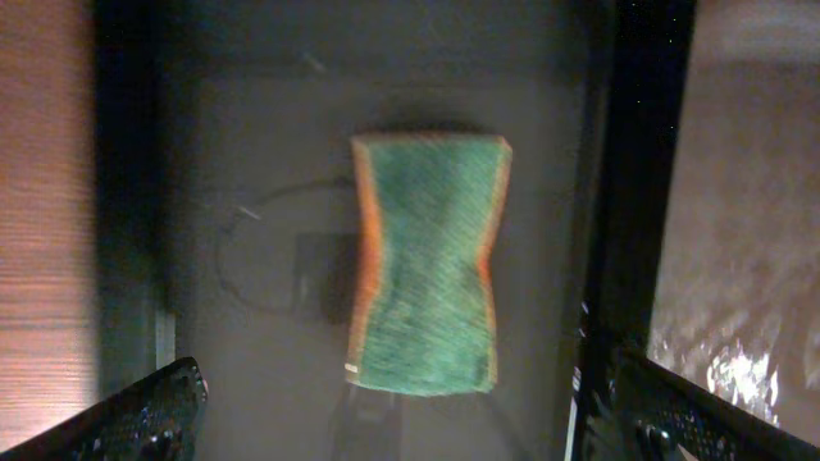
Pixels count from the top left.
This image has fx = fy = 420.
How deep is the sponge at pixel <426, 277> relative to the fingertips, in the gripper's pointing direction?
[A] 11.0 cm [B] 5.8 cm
B
